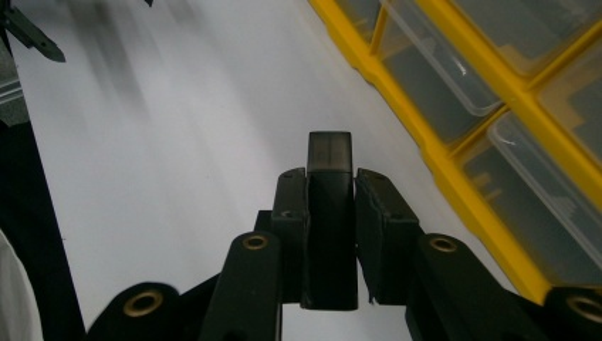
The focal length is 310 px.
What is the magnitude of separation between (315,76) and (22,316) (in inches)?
13.96

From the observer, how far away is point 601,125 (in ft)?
0.473

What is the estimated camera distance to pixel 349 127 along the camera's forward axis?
0.297 m

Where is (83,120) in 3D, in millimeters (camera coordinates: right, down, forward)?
(-215, -50, 303)

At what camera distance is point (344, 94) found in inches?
12.21

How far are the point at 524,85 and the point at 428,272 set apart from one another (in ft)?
0.524

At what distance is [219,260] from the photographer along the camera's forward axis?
255mm

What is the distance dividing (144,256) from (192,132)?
0.118 metres

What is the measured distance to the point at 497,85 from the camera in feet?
0.586

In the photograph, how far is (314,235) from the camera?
0.283 feet

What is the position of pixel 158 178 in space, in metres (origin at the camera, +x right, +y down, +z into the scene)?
(-0.130, 0.007, 0.281)

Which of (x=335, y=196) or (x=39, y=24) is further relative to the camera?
(x=39, y=24)

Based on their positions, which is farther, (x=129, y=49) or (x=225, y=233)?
(x=129, y=49)

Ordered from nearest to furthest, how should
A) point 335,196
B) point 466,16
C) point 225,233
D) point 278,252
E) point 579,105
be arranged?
point 278,252
point 335,196
point 579,105
point 466,16
point 225,233

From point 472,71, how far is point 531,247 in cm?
13.5

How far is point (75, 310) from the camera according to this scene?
0.957ft

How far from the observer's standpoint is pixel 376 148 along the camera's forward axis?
290 millimetres

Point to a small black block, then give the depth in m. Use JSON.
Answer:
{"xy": [328, 152], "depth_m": 0.092}
